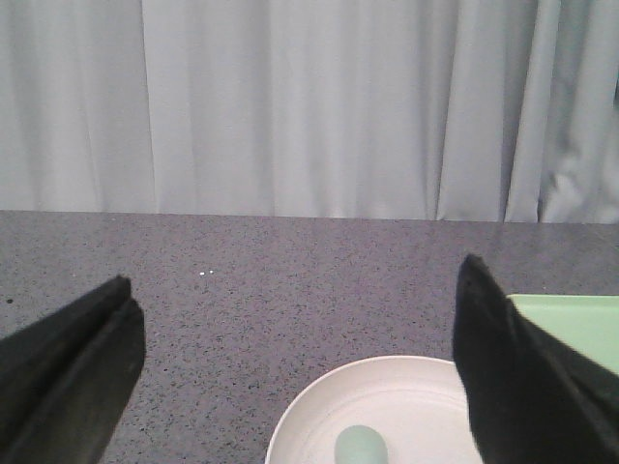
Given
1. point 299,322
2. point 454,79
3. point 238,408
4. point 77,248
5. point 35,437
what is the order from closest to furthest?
point 35,437 < point 238,408 < point 299,322 < point 77,248 < point 454,79

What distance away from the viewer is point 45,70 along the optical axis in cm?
66.6

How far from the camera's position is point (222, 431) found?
14.39 inches

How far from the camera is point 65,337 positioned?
74 mm

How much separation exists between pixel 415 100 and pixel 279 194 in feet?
0.82

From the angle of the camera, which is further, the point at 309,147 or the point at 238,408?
the point at 309,147

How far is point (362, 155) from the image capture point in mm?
730

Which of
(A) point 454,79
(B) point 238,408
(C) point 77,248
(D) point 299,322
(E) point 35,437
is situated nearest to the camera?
(E) point 35,437

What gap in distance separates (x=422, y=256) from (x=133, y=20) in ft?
1.65

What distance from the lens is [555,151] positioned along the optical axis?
74.8cm

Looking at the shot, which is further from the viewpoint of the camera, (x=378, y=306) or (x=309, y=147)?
(x=309, y=147)

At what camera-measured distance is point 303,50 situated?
2.185 ft

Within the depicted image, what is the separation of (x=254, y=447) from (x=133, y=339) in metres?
0.30

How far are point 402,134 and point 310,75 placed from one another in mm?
165

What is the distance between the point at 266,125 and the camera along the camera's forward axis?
703 mm

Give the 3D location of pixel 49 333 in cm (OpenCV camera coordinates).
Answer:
(-4.0, 1.9, 7.3)

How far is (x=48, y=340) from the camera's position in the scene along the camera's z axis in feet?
0.23

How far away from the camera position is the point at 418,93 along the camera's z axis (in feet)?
2.29

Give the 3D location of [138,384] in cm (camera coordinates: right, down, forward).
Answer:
(-14.6, 14.8, 40.7)

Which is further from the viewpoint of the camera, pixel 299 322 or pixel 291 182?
pixel 291 182

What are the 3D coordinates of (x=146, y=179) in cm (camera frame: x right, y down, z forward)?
(-24.9, -4.8, 72.4)

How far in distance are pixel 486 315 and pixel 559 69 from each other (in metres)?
0.73

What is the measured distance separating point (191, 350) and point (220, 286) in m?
0.11
